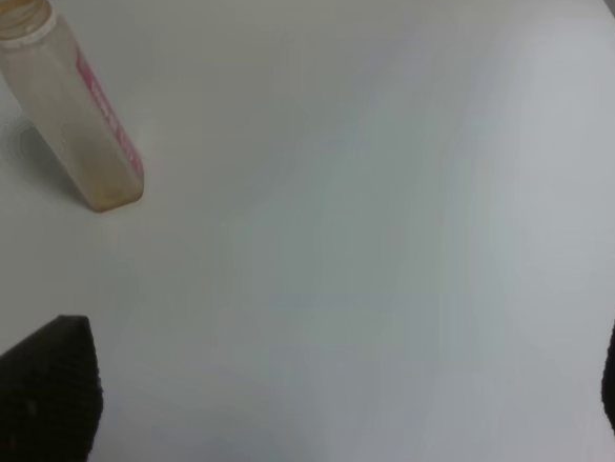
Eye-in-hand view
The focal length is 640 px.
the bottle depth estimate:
34.0 cm
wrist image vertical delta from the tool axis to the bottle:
Up: 0.9 cm
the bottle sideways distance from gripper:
Left: 14.8 cm
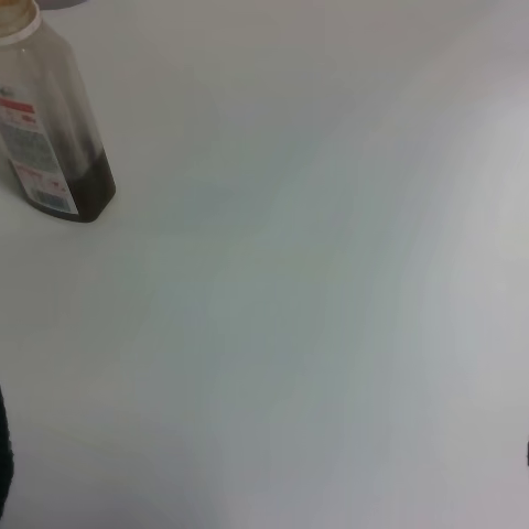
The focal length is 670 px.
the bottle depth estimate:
34.2 cm
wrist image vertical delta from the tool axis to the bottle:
Up: 3.3 cm
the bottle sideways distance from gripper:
Left: 11.4 cm
